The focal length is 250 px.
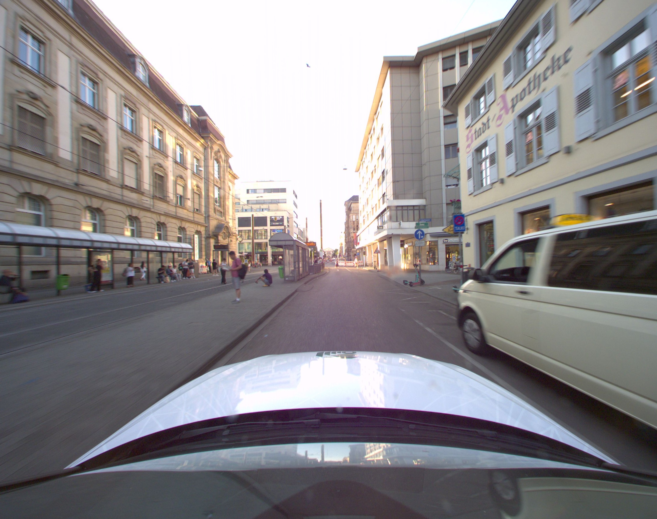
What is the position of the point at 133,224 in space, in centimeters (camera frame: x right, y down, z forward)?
(-1745, -285, 2146)

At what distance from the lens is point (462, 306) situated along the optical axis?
442 centimetres

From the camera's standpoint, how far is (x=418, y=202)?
27.8 meters

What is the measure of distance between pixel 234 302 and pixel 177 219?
78.9ft

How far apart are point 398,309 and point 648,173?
6508 mm

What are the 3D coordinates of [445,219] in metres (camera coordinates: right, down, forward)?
(12.16, -4.16, 26.51)

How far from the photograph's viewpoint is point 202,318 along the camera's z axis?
5747 millimetres

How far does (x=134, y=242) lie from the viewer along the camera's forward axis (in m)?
14.1

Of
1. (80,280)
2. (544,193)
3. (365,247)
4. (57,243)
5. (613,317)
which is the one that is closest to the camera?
(613,317)

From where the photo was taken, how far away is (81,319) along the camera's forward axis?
6.34 metres

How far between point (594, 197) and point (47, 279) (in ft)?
83.0

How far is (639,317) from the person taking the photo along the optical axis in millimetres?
1844

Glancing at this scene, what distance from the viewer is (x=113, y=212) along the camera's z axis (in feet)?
62.0

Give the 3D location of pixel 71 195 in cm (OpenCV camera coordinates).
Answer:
(-1699, -403, 1593)

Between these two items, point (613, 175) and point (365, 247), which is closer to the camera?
point (613, 175)

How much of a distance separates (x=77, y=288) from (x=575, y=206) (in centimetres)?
2417

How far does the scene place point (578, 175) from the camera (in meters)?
7.10

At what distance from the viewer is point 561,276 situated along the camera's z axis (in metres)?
2.57

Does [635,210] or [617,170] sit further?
[617,170]

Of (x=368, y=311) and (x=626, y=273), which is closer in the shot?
(x=626, y=273)

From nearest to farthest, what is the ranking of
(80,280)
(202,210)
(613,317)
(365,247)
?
1. (613,317)
2. (80,280)
3. (202,210)
4. (365,247)

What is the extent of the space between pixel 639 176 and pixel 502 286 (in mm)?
5832

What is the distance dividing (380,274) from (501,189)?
590 inches
